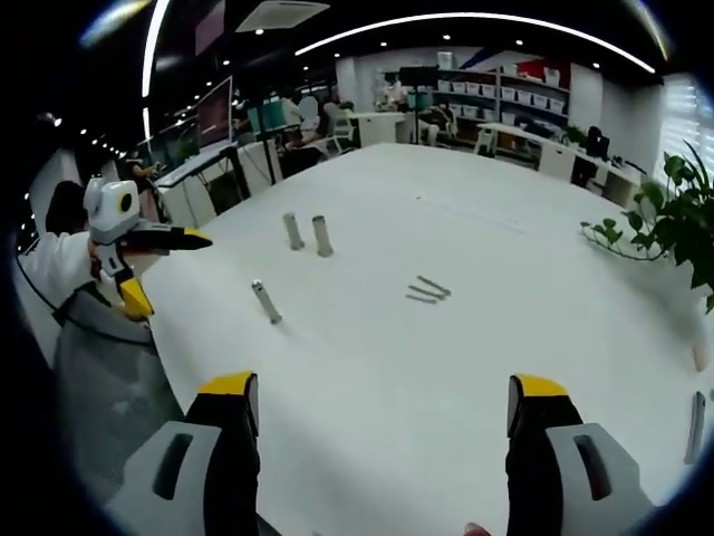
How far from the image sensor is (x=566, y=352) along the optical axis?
20.5cm

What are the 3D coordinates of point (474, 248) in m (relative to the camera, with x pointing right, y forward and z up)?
(0.171, 0.366, 0.042)

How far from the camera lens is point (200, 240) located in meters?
0.263

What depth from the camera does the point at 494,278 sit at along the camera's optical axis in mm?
310

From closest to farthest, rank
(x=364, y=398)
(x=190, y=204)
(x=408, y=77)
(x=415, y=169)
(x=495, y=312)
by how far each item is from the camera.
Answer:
1. (x=364, y=398)
2. (x=495, y=312)
3. (x=415, y=169)
4. (x=190, y=204)
5. (x=408, y=77)

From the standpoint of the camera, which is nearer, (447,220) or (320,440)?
(320,440)

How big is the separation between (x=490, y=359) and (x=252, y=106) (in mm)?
2220

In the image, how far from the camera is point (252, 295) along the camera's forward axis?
0.321 meters

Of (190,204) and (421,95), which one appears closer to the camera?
(190,204)

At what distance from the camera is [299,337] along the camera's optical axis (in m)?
0.263

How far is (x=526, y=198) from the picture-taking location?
52.5 centimetres

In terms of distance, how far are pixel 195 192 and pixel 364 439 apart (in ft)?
7.153

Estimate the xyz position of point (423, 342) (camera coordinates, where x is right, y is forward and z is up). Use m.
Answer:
(0.057, 0.248, -0.075)

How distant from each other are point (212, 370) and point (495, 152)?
202.88 inches

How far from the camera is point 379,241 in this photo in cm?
39.6

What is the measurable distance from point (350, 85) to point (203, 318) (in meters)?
6.037

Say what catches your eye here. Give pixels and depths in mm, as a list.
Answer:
- cotter pins (426, 296): 298 mm

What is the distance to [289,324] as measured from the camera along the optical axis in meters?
0.278
